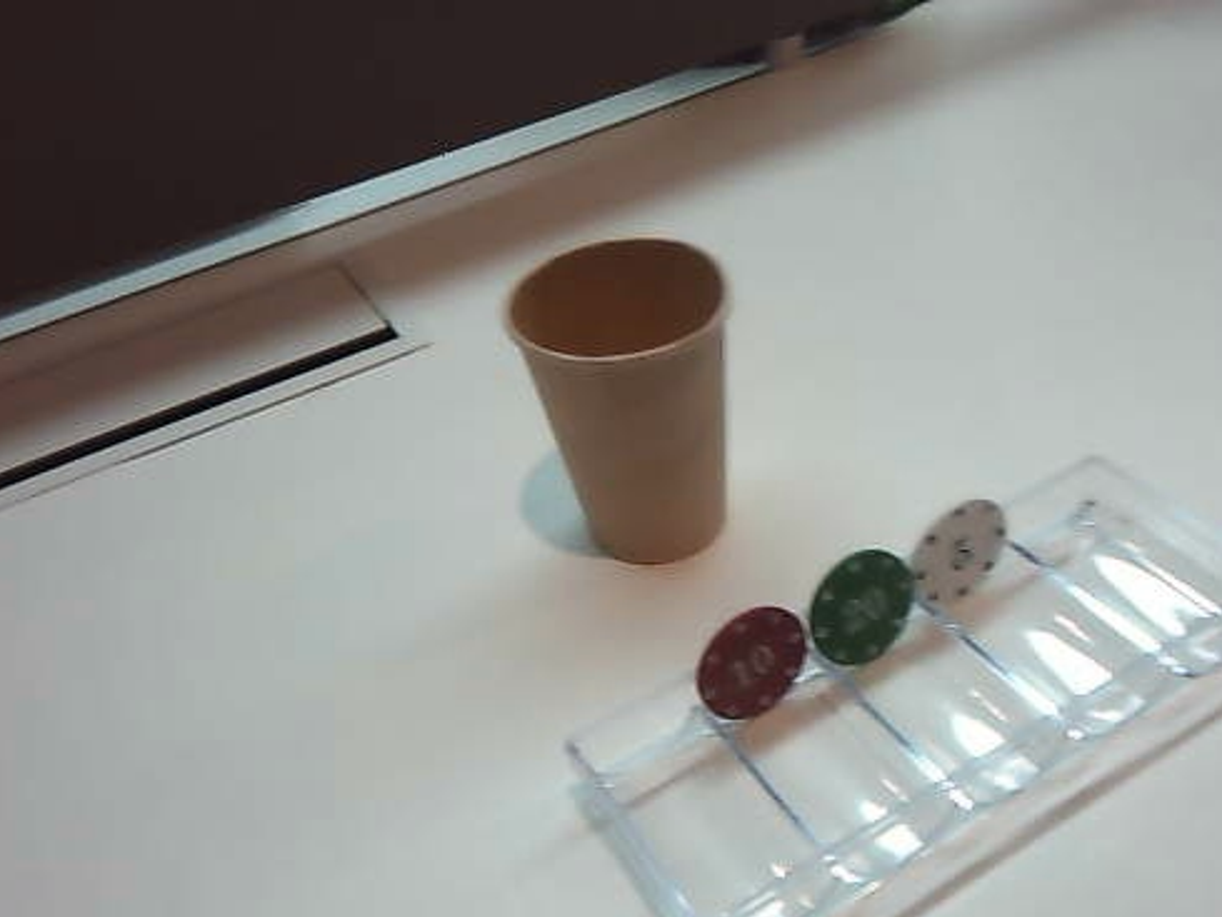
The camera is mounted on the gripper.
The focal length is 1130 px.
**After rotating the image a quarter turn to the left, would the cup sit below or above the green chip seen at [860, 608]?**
below

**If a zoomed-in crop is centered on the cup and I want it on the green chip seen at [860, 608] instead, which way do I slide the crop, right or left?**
right

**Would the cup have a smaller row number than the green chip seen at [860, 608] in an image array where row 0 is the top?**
yes

